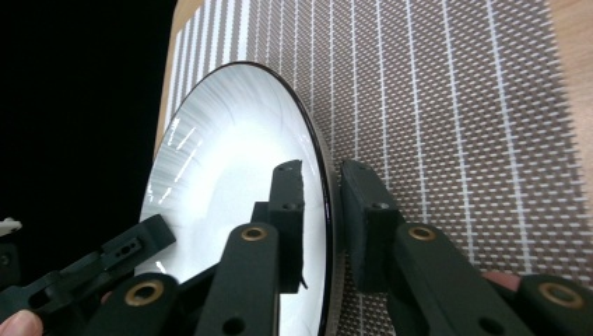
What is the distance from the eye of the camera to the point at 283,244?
71 millimetres

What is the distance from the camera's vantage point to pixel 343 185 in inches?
3.54

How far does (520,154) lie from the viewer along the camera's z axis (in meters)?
0.080

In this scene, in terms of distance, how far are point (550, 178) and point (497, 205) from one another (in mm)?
13

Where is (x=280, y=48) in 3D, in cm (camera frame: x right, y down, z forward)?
(-0.9, -6.9, 17.5)

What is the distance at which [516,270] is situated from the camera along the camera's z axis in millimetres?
77

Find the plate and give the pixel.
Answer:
(225, 160)

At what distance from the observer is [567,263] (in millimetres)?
70

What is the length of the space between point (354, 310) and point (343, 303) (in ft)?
0.037

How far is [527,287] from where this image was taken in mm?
54

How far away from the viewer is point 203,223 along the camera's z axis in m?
0.201

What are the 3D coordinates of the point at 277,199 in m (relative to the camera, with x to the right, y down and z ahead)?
(-0.004, 0.008, 0.074)

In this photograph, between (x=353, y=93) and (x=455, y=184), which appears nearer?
(x=455, y=184)

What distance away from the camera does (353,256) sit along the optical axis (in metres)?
0.080

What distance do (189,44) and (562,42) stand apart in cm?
29.3

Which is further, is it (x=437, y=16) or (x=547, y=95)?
(x=437, y=16)

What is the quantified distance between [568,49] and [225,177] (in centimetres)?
16.1

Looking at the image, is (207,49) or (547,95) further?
(207,49)
